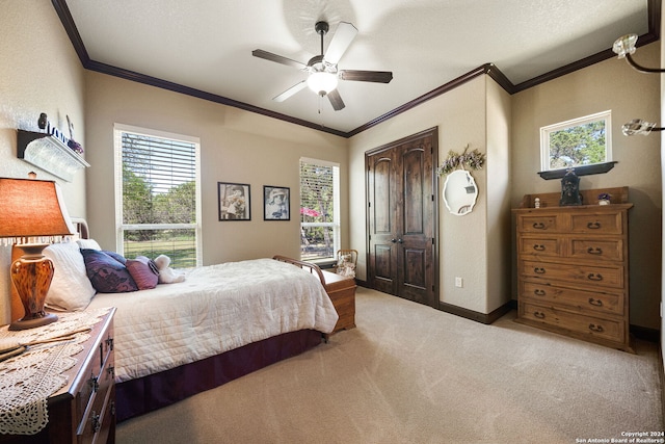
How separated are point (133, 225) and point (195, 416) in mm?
2276

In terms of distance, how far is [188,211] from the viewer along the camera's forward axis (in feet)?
10.8

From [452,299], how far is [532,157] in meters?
2.08

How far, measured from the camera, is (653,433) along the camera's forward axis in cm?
144

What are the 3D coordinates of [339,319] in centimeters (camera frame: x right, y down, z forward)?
(7, 106, 277)

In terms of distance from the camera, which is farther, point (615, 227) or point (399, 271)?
point (399, 271)

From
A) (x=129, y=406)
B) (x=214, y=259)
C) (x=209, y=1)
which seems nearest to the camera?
(x=129, y=406)

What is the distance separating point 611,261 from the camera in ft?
7.75

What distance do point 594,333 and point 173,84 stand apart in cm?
531

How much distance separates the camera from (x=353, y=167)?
486 centimetres

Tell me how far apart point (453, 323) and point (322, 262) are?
2.30m

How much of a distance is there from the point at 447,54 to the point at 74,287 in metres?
3.68

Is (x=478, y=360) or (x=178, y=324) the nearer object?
(x=178, y=324)

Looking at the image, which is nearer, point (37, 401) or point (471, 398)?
point (37, 401)

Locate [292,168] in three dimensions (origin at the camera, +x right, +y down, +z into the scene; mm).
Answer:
(-656, -869, 4160)

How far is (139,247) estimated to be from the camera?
300 cm

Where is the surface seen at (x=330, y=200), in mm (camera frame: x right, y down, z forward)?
(-30, -415, 4828)

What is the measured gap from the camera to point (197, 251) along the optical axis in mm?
3324

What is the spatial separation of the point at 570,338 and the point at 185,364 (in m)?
3.50

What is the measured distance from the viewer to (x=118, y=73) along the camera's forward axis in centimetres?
279

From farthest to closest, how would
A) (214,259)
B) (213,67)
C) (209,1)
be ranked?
(214,259)
(213,67)
(209,1)

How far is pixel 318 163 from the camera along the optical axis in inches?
179

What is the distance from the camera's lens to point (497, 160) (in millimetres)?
3098
